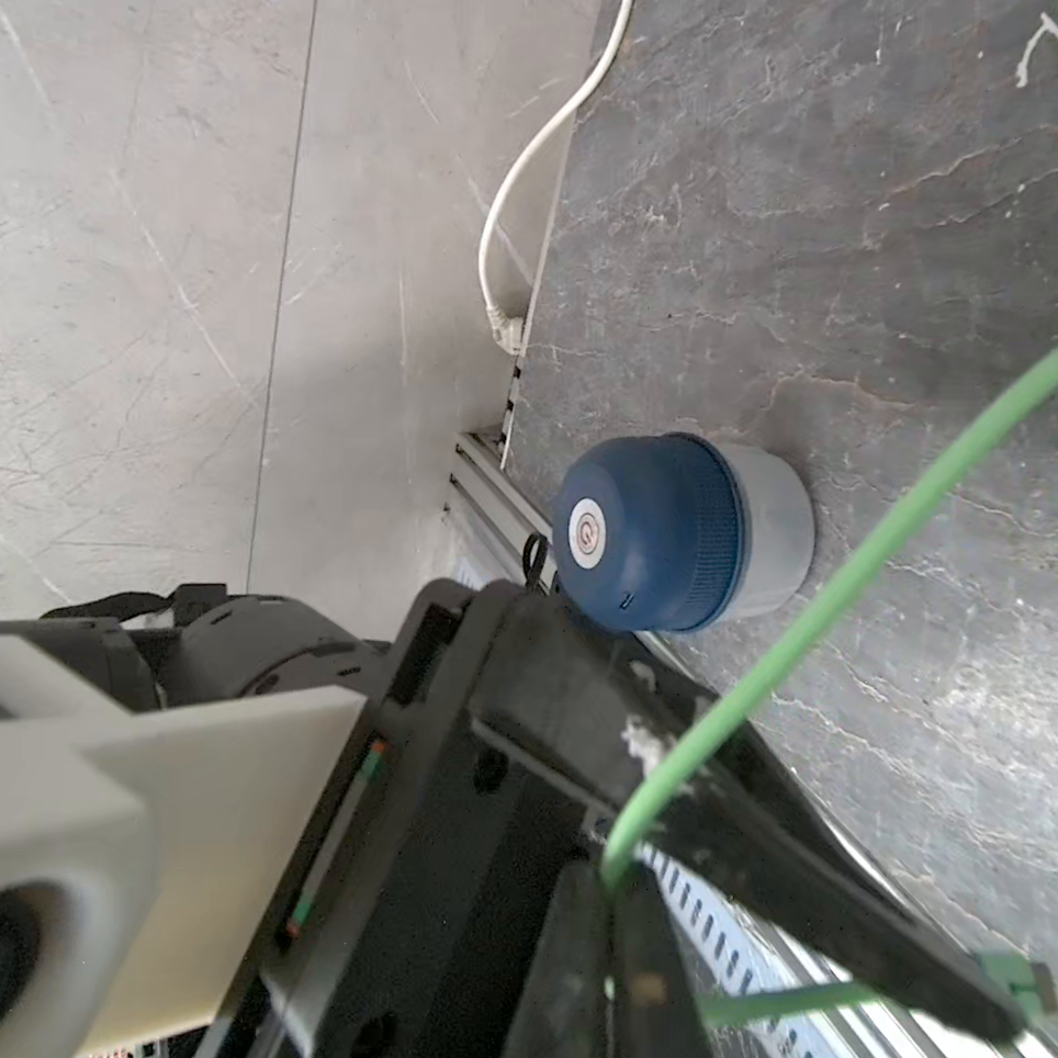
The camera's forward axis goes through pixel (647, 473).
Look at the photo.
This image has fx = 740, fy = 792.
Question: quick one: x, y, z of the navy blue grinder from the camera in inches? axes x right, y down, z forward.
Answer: (0.6, 0.8, 12.5)

